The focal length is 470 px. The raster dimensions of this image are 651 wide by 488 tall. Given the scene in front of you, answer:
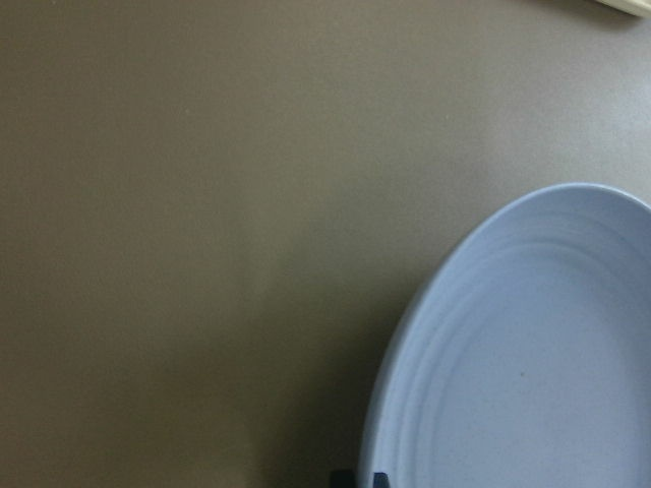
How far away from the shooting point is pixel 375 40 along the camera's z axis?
22.2cm

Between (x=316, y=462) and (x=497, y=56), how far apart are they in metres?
0.217

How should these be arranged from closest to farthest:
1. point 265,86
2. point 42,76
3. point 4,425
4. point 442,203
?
point 4,425 → point 42,76 → point 265,86 → point 442,203

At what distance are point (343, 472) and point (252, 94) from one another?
0.478ft

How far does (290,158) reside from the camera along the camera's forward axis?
0.196 meters

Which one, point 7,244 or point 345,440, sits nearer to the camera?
point 7,244

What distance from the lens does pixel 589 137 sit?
266 millimetres

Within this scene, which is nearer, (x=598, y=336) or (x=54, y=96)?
(x=54, y=96)

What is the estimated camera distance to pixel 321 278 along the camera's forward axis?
193mm

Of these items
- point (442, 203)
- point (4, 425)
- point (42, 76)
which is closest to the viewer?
point (4, 425)

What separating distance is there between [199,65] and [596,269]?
0.640 ft

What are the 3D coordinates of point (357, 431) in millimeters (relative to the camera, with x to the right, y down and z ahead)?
(12, 73, 187)

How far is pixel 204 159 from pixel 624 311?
20.5 centimetres

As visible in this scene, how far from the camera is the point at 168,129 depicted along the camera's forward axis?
179mm

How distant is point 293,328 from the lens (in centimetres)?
18.5

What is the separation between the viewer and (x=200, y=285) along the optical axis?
0.573ft

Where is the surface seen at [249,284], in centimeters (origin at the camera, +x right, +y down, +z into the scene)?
(-2.9, 1.4, 18.1)

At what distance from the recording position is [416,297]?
0.529 feet

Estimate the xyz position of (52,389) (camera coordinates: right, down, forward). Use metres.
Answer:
(-0.088, 0.046, 0.152)

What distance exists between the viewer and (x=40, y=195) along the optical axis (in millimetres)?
160

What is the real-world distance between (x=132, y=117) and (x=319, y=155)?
0.074 m

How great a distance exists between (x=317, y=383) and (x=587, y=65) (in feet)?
0.791

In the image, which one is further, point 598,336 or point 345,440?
point 598,336
